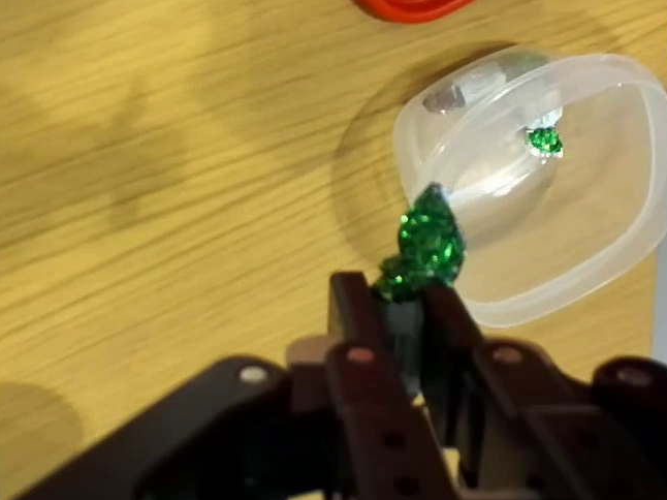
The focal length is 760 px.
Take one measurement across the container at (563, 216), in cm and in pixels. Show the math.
True size ≈ 12.4 cm
Edges: (487, 56), (611, 280)
Apparent size = √((611 - 487)² + (280 - 56)²) = 256 px
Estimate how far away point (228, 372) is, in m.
0.120
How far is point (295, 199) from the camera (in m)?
0.371
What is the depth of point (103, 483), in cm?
9.5
